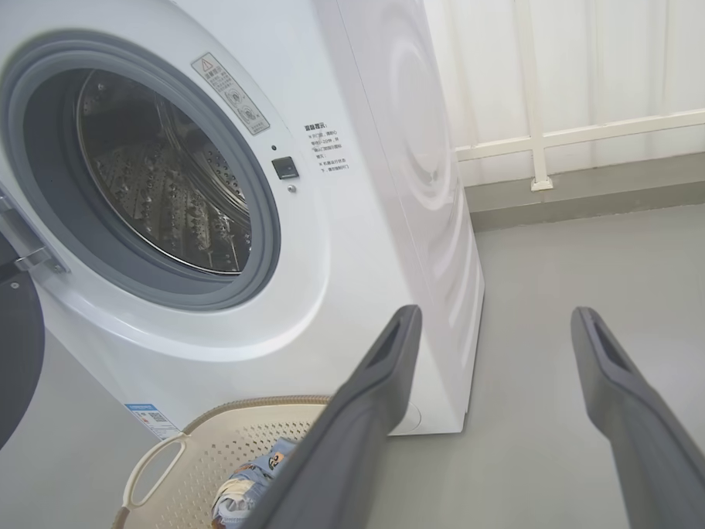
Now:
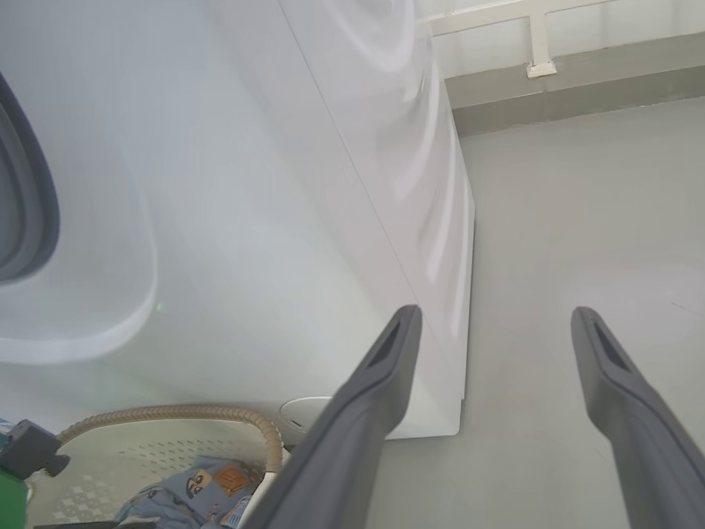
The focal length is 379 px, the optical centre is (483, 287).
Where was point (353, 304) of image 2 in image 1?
hidden
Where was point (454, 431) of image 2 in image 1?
[458, 431]
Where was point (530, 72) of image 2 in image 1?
[533, 186]
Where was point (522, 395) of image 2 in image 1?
[508, 412]
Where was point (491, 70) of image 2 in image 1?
[505, 184]
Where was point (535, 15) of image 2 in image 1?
[537, 148]
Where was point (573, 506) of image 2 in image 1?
[536, 480]
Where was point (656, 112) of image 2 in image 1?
[629, 217]
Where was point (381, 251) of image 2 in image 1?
[425, 301]
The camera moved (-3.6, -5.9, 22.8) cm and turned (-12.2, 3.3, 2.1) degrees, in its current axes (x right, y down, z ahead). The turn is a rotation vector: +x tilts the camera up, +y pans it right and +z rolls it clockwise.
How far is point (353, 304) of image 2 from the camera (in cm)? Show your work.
Match in image 1: hidden, so can't triangulate
Estimated depth ≈ 24.8 cm
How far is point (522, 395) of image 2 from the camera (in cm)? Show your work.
Match in image 1: (508, 412)
Lens distortion: small
Without the rotation = (508, 412) rotated by (12.2, -3.3, -2.1) degrees = (488, 326)
Disparity in y = 326 - 395 = -69 px
Pixels from centre = 326 - 287 = 39 px
Depth = (focal length · move down - pixels from centre · move ahead) / disparity = (379 · (-5.9) - 39 · 22.8) / (-69) = (-2236.1 - 889.2) / (-69) = -3125.3 / (-69) = 45.3 cm
